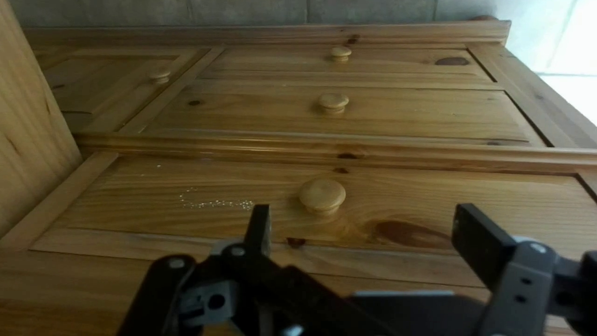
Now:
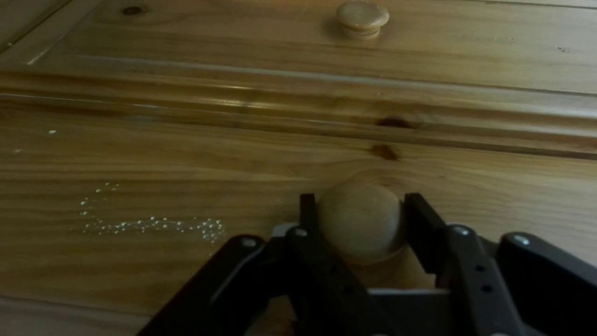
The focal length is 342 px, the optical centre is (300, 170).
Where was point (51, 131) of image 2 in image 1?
[158, 166]
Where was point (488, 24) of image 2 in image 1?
[413, 102]
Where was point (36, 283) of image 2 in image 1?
[163, 227]
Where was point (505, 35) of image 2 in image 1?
[422, 108]
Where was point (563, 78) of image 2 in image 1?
[451, 130]
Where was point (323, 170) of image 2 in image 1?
[306, 179]
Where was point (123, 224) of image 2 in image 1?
[202, 203]
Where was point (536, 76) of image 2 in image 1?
[435, 130]
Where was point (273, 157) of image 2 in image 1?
[279, 174]
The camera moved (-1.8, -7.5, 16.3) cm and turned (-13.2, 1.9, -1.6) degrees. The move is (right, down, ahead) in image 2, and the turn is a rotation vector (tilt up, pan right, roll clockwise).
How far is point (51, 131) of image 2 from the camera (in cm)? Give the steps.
In image 1: (158, 166)
Lens distortion: small
With the camera's turn undone = (158, 166) rotated by (13.2, -1.9, 1.6) degrees = (141, 80)
Parallax in x = 141 - 51 = 90 px
Pixels from centre = 141 - 300 = -159 px
Depth = (focal length * move right - pixels from centre * move ahead) / parallax = (342 * (-1.8) - (-159) * 16.3) / 90 = (-615.6 - (-2591.7)) / 90 = 1976.1 / 90 = 22.0 cm
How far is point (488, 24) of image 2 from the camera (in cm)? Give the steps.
In image 1: (413, 102)
Lens distortion: small
With the camera's turn undone = (413, 102) rotated by (13.2, -1.9, 1.6) degrees = (412, 19)
Parallax in x = 412 - 488 = -76 px
Pixels from centre = 412 - 300 = 112 px
Depth = (focal length * move right - pixels from centre * move ahead) / parallax = (342 * (-1.8) - 112 * 16.3) / (-76) = (-615.6 - 1825.6) / (-76) = -2441.2 / (-76) = 32.1 cm
